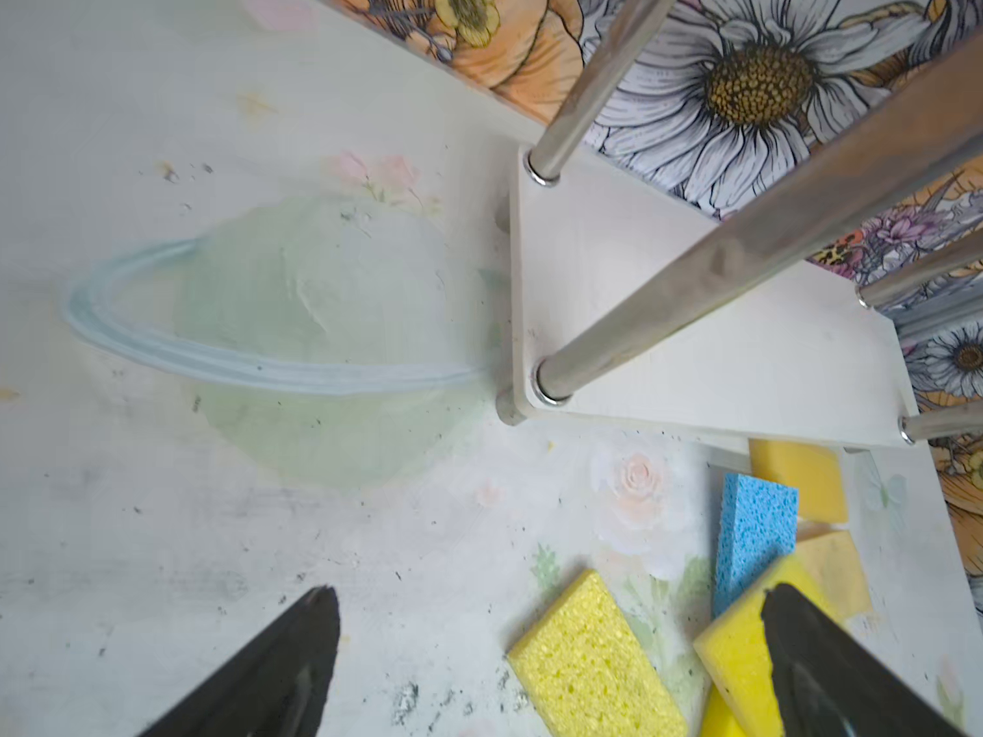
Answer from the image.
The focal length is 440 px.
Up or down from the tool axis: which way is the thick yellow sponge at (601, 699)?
down
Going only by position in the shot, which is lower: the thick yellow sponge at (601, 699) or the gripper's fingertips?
the thick yellow sponge at (601, 699)
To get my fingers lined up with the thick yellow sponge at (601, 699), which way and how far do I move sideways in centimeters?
2.9 centimeters right
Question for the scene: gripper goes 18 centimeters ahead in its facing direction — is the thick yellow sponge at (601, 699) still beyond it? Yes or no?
no
